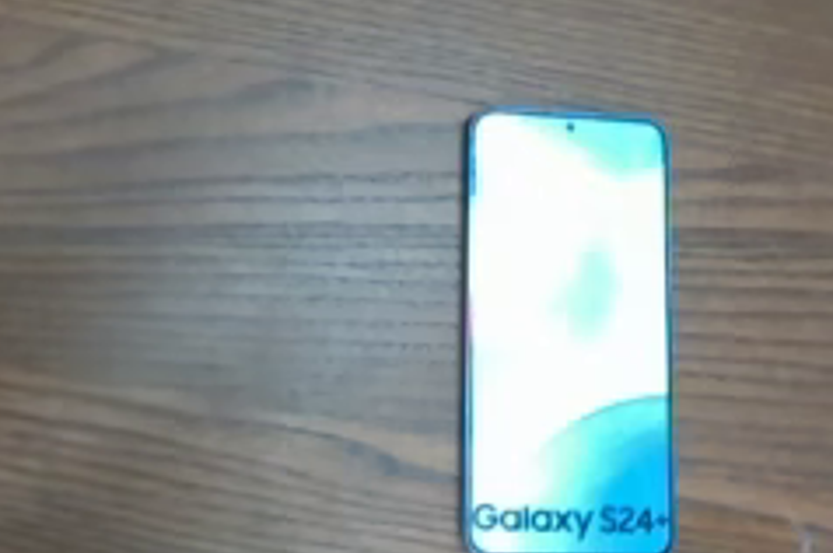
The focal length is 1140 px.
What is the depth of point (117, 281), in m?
0.395
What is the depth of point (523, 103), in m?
0.424
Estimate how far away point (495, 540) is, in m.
0.389
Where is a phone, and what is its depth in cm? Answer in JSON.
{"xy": [572, 418], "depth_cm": 39.9}
